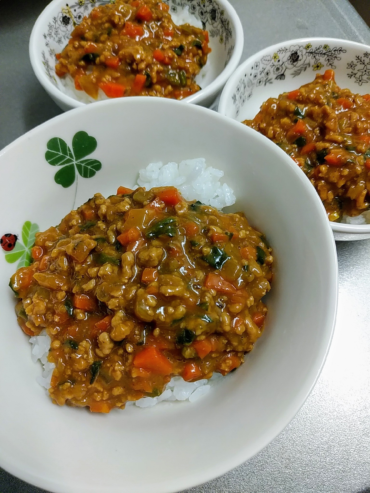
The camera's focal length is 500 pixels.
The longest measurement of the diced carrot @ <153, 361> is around 17 millimeters.
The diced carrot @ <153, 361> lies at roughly 213 millimeters from the camera.
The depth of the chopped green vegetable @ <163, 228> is 224 millimeters.
